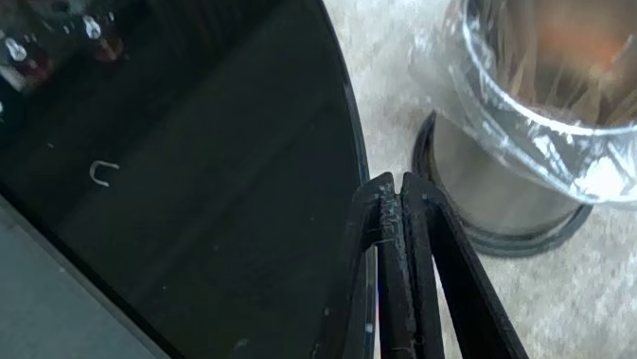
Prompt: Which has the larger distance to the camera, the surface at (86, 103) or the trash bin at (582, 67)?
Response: The trash bin at (582, 67)

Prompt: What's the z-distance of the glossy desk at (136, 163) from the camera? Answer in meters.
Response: 0.338 m

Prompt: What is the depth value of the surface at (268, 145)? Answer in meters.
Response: 0.336 m

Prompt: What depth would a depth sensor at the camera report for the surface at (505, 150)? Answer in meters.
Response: 0.478 m

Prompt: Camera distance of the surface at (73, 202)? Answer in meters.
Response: 0.332 m

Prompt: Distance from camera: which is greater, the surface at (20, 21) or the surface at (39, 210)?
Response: The surface at (20, 21)

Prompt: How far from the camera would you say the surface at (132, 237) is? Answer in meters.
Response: 0.321 m

